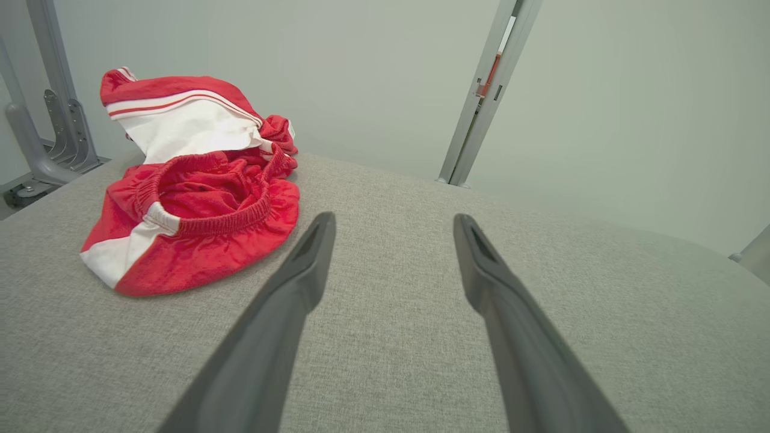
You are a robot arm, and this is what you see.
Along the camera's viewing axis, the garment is 24.3 centimeters out.
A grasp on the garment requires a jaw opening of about 10.5 centimeters.
